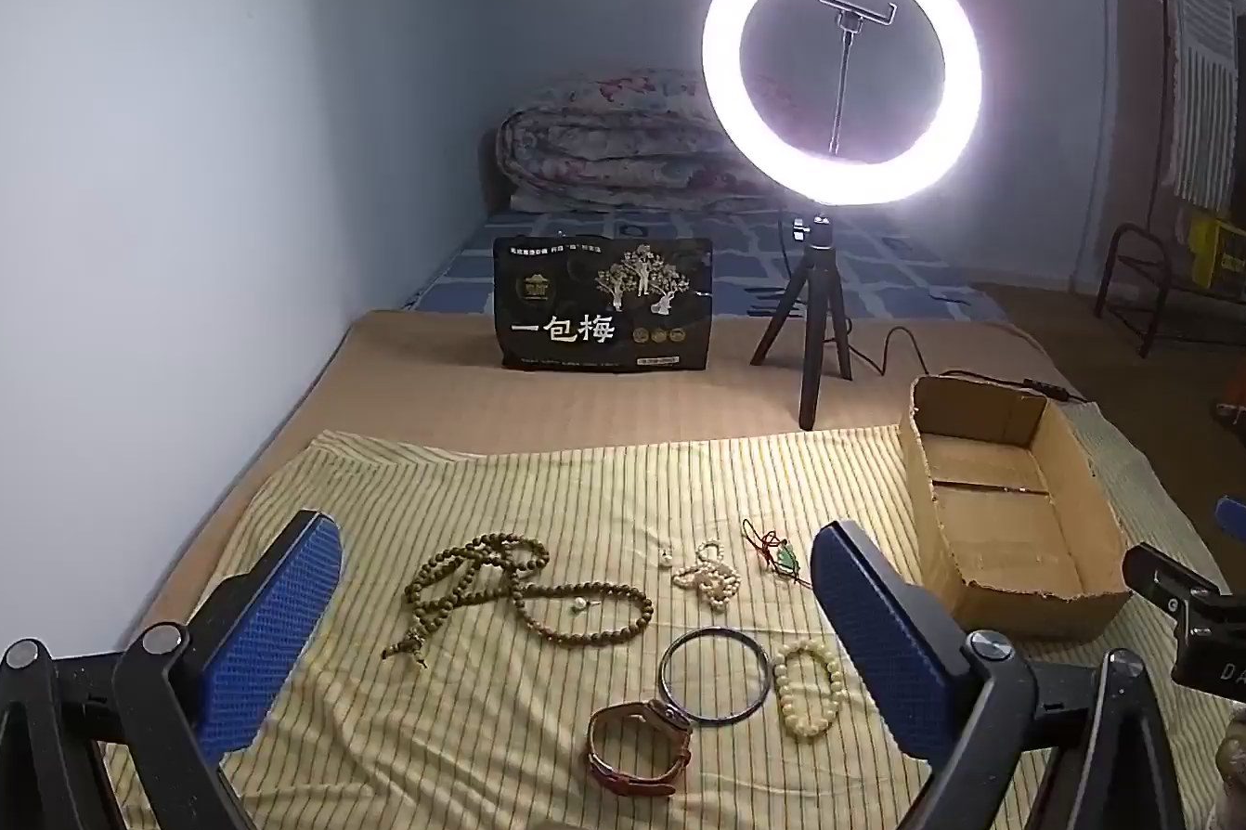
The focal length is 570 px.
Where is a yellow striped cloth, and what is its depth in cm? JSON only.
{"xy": [476, 794], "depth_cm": 24.3}
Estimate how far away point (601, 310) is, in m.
0.615
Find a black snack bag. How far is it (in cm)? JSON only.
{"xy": [603, 304], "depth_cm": 61.3}
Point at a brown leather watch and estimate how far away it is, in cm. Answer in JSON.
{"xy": [639, 747], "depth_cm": 26.9}
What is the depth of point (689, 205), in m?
1.275
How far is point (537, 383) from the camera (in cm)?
62.0
